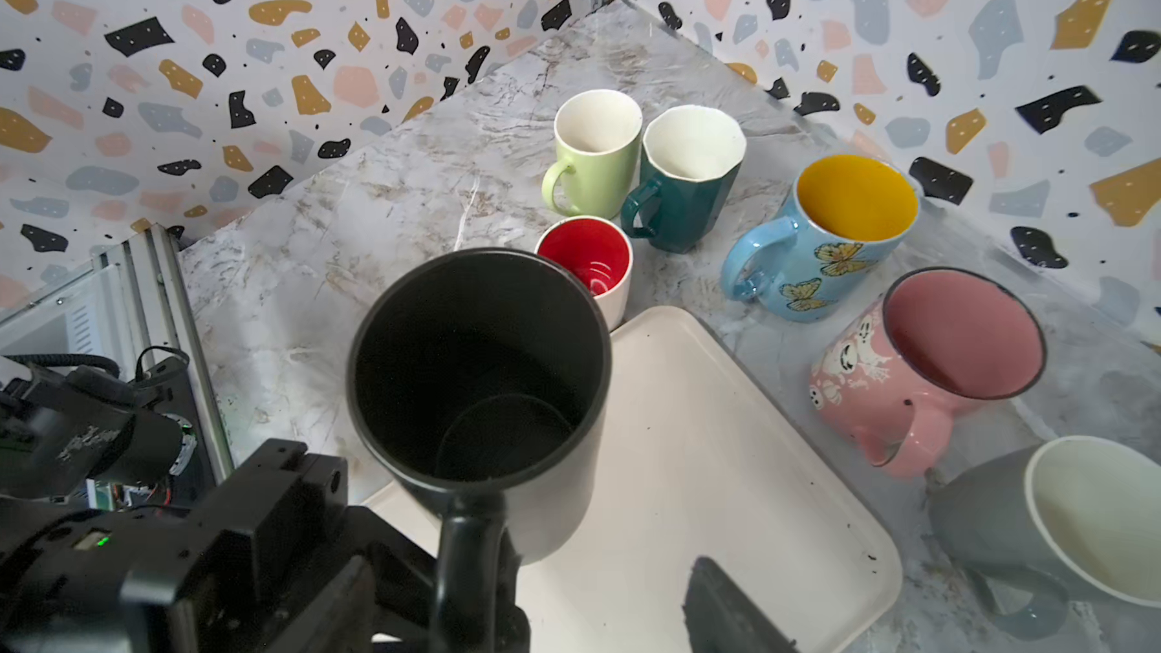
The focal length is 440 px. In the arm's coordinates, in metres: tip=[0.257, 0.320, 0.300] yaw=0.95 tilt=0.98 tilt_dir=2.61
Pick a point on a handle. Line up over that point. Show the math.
Handle: at (460, 630)
Where the gripper would land: (572, 591)
Offset right in the picture ≈ -0.019 m
Offset up in the picture ≈ -0.009 m
Picture right, in the arm's axes = (cos(yaw), sin(yaw)) = (cos(0.95), sin(0.95)) = (0.582, 0.813)
Picture up, in the arm's axes = (-sin(yaw), cos(yaw)) = (-0.813, 0.582)
Move = offset right × picture right + offset up × picture up = -0.019 × (0.582, 0.813) + (-0.009) × (-0.813, 0.582) = (-0.004, -0.021) m
Target = tip + move = (0.257, 0.320) + (-0.004, -0.021) = (0.253, 0.299) m
Length of the move = √((-0.004)² + (-0.021)²) = 0.021 m
Lined up before moving (within 0.02 m)? 0.021 ≥ 0.02, so no
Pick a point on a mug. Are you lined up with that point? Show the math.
Mug: at (943, 349)
Where the gripper would land: (572, 591)
Offset right in the picture ≈ 0.274 m
Offset up in the picture ≈ 0.138 m
Picture right, in the arm's axes = (cos(yaw), sin(yaw)) = (cos(0.95), sin(0.95)) = (0.582, 0.813)
Picture up, in the arm's axes = (-sin(yaw), cos(yaw)) = (-0.813, 0.582)
Move = offset right × picture right + offset up × picture up = 0.274 × (0.582, 0.813) + 0.138 × (-0.813, 0.582) = (0.047, 0.303) m
Target = tip + move = (0.257, 0.320) + (0.047, 0.303) = (0.304, 0.623) m
Length of the move = √(0.047² + 0.303²) = 0.307 m
Lined up (within 0.02 m)? 0.307 ≥ 0.02, so no
